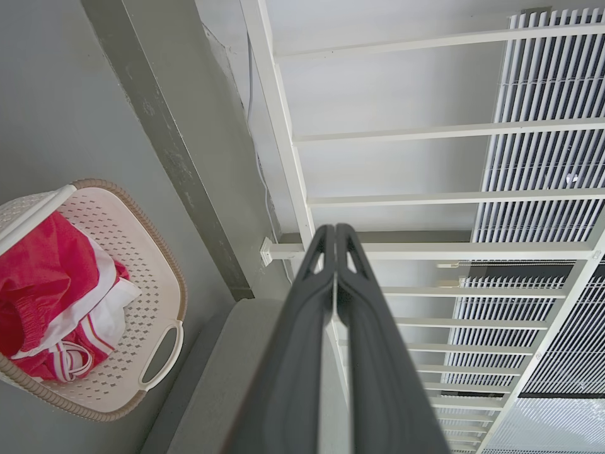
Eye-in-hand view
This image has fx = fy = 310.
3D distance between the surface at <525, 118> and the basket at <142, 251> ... 83 cm
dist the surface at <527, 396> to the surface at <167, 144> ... 188 cm
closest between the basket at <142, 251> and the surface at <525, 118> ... the basket at <142, 251>
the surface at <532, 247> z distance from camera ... 83 cm
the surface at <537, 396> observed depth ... 140 cm
